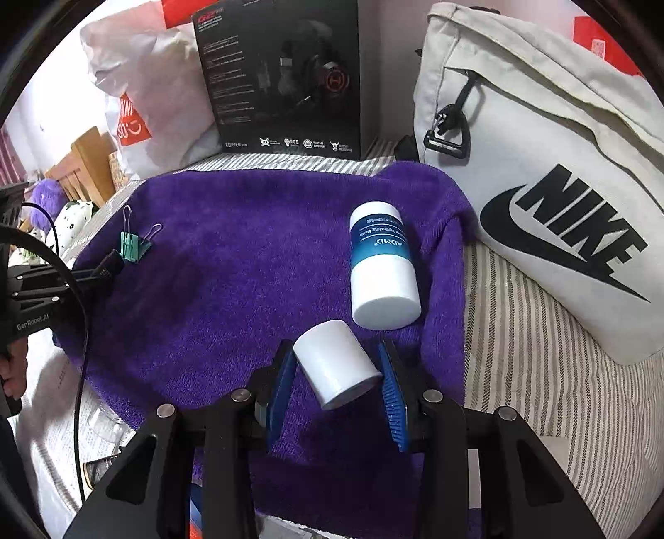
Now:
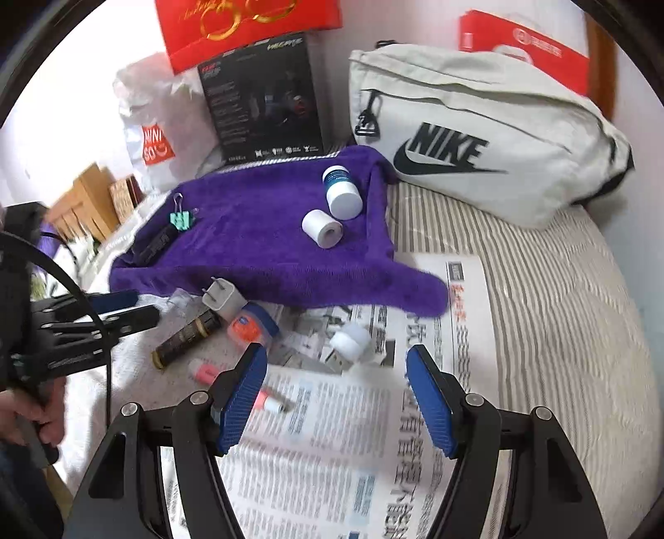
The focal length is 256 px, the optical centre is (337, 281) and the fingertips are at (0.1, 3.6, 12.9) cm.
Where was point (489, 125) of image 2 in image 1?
[652, 213]
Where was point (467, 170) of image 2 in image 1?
[597, 275]
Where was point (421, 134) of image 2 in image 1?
[548, 184]
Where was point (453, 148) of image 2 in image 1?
[593, 231]
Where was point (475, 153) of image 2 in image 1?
[622, 256]
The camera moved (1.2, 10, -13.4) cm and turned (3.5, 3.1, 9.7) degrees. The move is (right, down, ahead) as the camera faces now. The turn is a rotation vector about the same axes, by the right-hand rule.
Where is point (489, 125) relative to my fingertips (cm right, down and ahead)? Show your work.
Match in image 1: (652, 213)
Lens distortion: too large to triangulate
Depth by eye: about 19.9 cm
Right of the camera: about 16.3 cm
Down from the camera: about -16.8 cm
From the fingertips = (right, down, depth) - fingertips = (16.3, -16.8, 19.9) - (0.1, 3.6, 12.9) = (16.2, -20.4, 7.0) cm
Would closing now pinch that exact spot? no
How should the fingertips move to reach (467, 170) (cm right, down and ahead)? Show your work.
Match in image 1: (597, 275)
Lens distortion: too large to triangulate
Depth by eye: about 24.3 cm
Right of the camera: about 14.7 cm
Down from the camera: about -12.6 cm
From the fingertips = (right, down, depth) - fingertips = (14.7, -12.6, 24.3) - (0.1, 3.6, 12.9) = (14.6, -16.2, 11.4) cm
Would closing now pinch that exact spot? no
